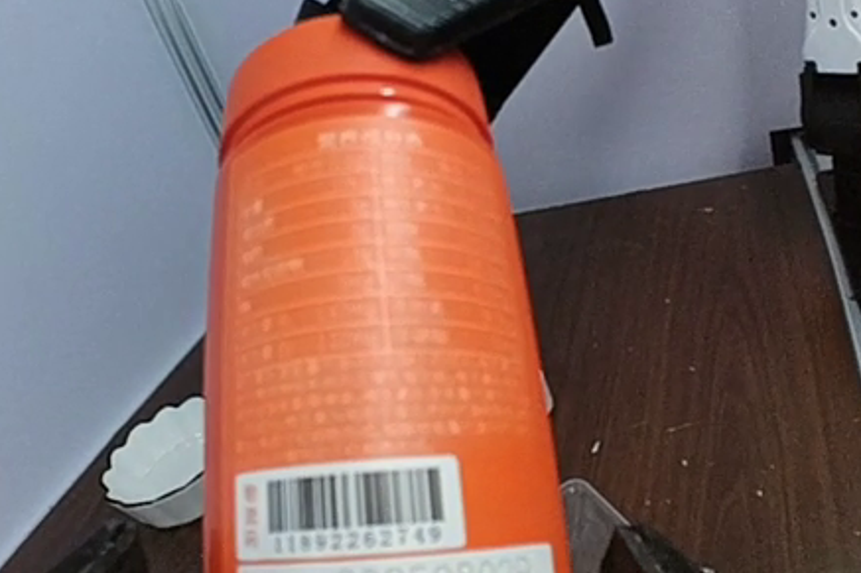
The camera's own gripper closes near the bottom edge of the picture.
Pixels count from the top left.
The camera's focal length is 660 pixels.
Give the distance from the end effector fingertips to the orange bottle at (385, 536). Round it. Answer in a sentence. The gap from the gripper tips to the orange bottle at (385, 536) is around 3 cm.
